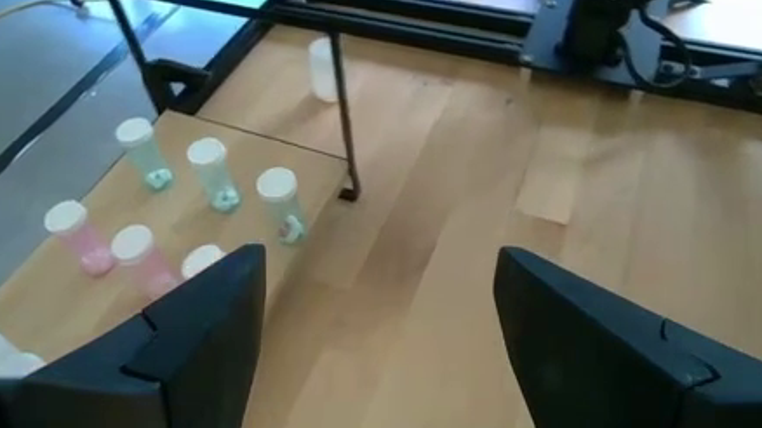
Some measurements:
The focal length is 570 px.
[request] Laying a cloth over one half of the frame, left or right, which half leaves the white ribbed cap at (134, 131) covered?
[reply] left
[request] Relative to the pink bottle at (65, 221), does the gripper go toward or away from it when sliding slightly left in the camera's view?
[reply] toward
